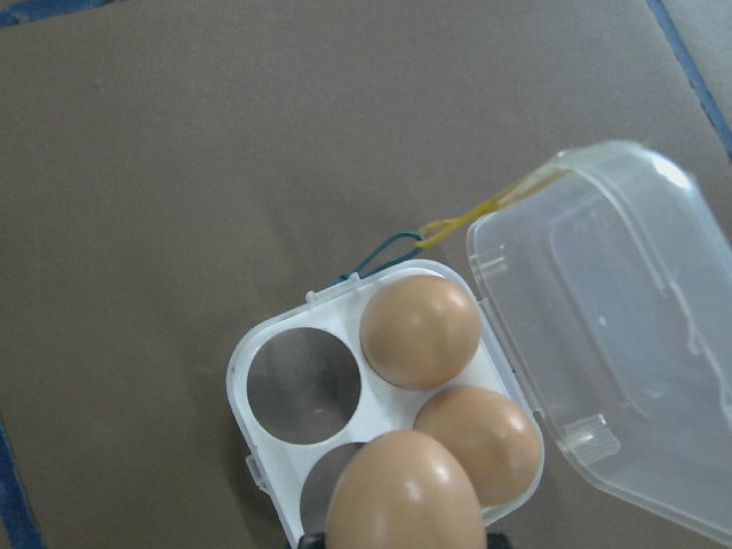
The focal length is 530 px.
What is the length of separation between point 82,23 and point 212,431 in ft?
0.620

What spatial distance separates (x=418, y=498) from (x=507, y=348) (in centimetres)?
10.4

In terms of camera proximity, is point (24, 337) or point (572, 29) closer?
point (24, 337)

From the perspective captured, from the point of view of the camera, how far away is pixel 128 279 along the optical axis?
220 mm

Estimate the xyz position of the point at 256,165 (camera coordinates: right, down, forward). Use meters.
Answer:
(-0.050, -0.051, 0.243)

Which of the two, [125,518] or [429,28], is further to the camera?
[429,28]

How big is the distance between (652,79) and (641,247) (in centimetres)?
24.2

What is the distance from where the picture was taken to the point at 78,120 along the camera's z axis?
0.748 ft

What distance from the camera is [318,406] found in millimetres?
223

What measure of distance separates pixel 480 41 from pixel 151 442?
0.254 metres

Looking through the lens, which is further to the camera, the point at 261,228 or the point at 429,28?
the point at 429,28

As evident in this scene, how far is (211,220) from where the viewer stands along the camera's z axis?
233 mm

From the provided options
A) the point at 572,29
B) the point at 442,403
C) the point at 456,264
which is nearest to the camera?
the point at 442,403

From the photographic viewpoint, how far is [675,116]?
12.16 inches

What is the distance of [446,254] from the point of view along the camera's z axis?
0.257 meters

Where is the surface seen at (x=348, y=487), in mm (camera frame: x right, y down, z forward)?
(-5, 56, 141)

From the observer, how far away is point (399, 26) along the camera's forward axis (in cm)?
27.7

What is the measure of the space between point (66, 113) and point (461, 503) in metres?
0.219

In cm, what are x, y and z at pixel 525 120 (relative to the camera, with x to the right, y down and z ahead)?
(8.5, -8.4, 28.3)

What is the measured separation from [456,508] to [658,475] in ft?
0.301

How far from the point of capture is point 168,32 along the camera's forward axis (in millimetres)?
246

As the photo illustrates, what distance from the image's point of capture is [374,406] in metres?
0.203

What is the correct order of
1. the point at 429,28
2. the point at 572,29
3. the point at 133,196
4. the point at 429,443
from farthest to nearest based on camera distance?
the point at 572,29
the point at 429,28
the point at 133,196
the point at 429,443
